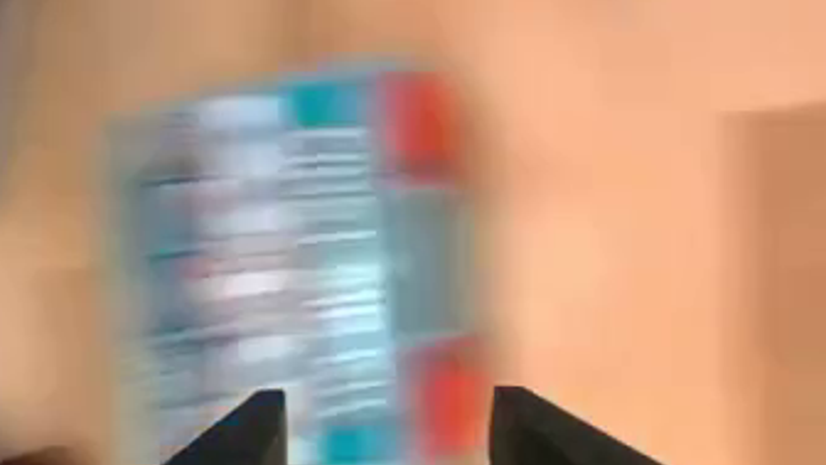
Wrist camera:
1. Along the line the hand is pointing, how far ahead of the fingertips does the teal first-aid box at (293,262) lie in centimetres? Tell me briefly.
17.5 centimetres forward.
2. left or right to line up w/ the teal first-aid box? Tell me briefly.
Looks like left.
